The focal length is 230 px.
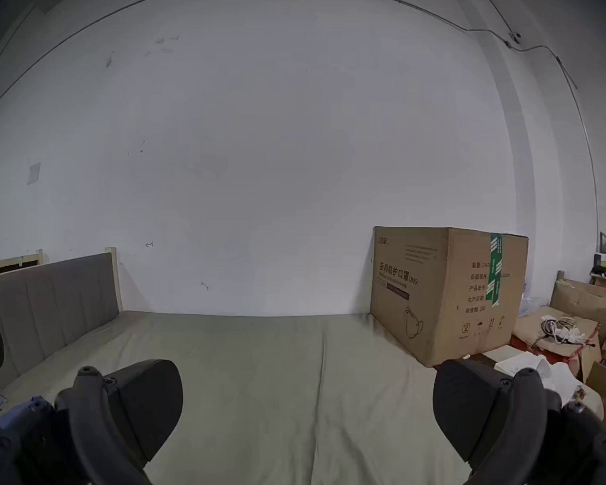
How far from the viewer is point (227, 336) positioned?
88.9 cm

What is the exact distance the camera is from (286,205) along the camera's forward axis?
116.1 cm

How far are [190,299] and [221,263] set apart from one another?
0.278 metres

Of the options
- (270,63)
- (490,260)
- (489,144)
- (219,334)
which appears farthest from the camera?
(489,144)

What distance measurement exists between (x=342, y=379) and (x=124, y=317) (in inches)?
45.53

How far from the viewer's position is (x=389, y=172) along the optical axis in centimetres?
119.5

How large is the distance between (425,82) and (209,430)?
2054 mm

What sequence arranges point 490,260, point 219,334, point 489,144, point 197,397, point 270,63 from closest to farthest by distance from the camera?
point 197,397
point 490,260
point 219,334
point 270,63
point 489,144

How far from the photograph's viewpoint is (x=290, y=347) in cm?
82.9

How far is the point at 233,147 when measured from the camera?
1.111 metres

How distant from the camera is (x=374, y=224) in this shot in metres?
1.210

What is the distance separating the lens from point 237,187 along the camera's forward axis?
44.34 inches

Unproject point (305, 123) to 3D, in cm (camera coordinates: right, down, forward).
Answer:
(1.5, -65.8, 114.1)

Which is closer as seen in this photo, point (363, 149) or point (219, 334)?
point (219, 334)

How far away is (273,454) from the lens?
328 mm

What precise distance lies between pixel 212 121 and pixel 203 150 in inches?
7.02

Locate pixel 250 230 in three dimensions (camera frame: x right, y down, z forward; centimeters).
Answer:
(-26.9, -6.1, 114.7)

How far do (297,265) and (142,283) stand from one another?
2.966ft

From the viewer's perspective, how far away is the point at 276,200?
115.4 cm

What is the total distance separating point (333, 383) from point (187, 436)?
1.447ft

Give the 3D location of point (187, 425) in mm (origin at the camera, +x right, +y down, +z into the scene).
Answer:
(-282, 431, 373)

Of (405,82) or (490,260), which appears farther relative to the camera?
(405,82)

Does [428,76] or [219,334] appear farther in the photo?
[428,76]
